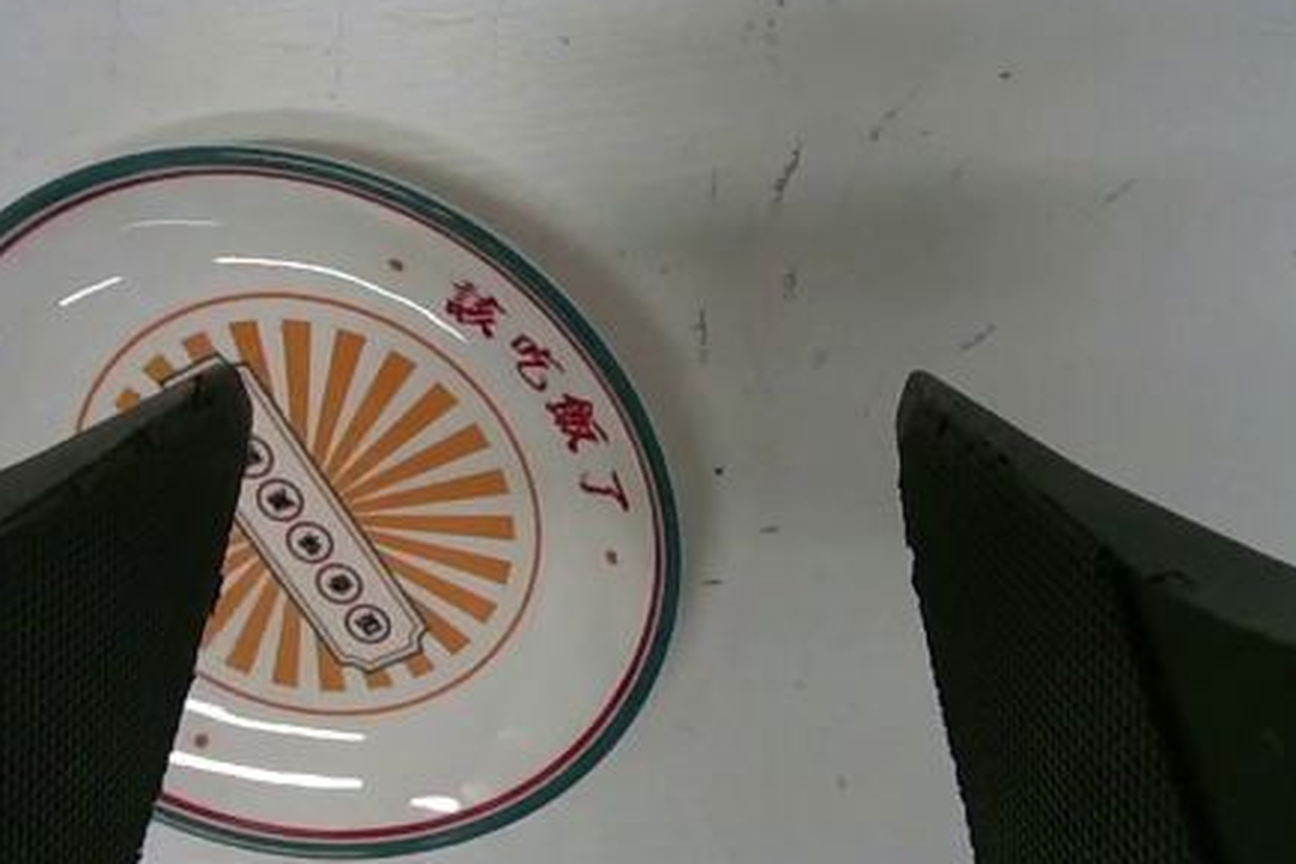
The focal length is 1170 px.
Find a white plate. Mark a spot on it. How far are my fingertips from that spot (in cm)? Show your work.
Where the fingertips would meet: at (567, 398), depth ≈ 14.9 cm
White plate: at (442, 624), depth ≈ 31.6 cm
Ahead = object depth - fingertip depth = 31.6 - 14.9 = 16.7 cm
Right of the fingertips ≈ -4.1 cm
Down from the fingertips ≈ 8.0 cm
Total distance = √(ahead² + right² + down²) = √(16.7² + (-4.1)² + 8.0²) = 19.0 cm
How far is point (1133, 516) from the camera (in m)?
0.10
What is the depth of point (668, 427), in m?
0.29
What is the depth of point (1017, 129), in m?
0.26
